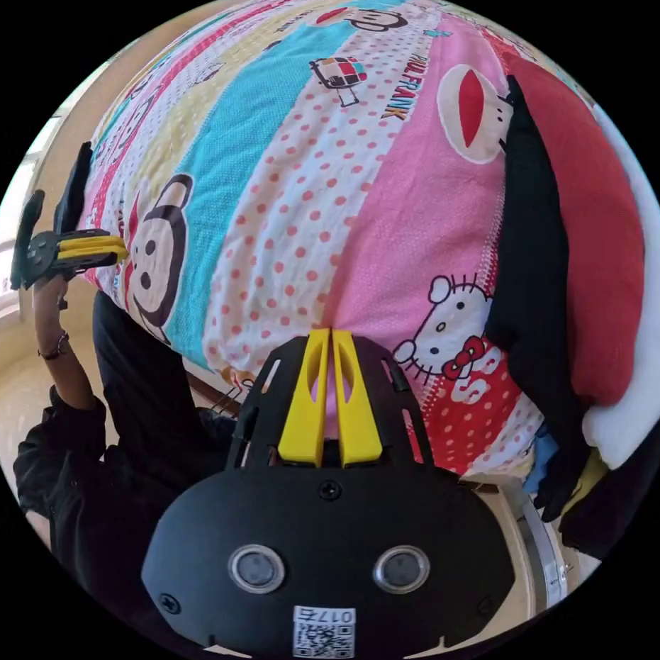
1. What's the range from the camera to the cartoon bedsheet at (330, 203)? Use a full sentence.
In this image, the depth of the cartoon bedsheet at (330, 203) is roughly 17 cm.
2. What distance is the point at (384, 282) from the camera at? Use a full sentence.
Relative to the camera, the point at (384, 282) sits at a depth of 17 cm.
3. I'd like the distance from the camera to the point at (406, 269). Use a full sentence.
Measured from the camera, the point at (406, 269) is 16 cm away.
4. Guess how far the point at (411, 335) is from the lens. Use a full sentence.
The point at (411, 335) lies at roughly 17 cm from the camera.
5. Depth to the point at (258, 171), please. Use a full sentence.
From the look of it, the point at (258, 171) is 17 cm from the camera.
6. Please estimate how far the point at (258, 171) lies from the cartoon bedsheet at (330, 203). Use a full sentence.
The point at (258, 171) and the cartoon bedsheet at (330, 203) sit about 10 cm from each other.
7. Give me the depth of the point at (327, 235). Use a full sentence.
In this image, the depth of the point at (327, 235) is roughly 17 cm.
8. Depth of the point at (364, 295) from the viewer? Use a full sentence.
The z-distance from the camera to the point at (364, 295) is 18 cm.
